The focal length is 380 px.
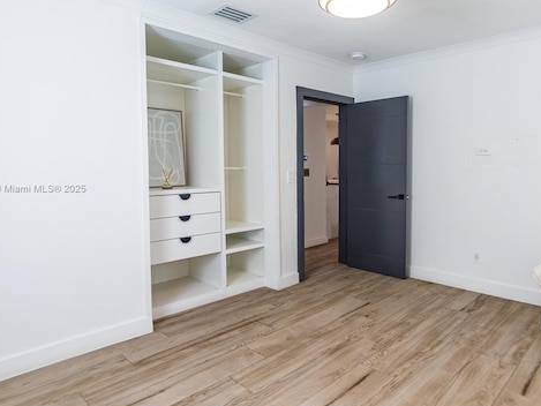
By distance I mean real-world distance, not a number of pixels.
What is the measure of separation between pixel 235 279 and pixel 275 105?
72.2 inches

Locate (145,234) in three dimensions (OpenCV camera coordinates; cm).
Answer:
(-94, 24, 300)

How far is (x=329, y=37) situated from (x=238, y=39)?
0.86 m

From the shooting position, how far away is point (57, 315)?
2674 mm

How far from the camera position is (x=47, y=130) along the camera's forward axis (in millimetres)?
2556

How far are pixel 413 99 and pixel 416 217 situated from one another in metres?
1.33

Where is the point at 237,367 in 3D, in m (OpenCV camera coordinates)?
(-0.21, 1.06, 2.52)

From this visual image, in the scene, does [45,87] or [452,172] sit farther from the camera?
[452,172]

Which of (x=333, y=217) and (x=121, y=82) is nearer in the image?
(x=121, y=82)

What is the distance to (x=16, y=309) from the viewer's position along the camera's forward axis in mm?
2530

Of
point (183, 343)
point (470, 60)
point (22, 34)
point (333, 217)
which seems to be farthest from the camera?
point (333, 217)

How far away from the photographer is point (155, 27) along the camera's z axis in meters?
2.96

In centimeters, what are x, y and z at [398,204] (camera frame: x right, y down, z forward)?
(144, 2, 413)

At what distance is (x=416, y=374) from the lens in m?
2.32

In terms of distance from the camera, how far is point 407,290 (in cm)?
384

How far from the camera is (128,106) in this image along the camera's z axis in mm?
2853

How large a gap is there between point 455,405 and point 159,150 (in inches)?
126

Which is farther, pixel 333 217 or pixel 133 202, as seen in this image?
pixel 333 217

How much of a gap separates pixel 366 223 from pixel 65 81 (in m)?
3.31

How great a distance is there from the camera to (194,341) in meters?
2.89

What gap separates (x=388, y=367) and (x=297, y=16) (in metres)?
2.72

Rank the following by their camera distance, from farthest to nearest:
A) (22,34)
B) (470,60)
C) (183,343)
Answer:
(470,60)
(183,343)
(22,34)

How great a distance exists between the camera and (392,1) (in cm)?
211
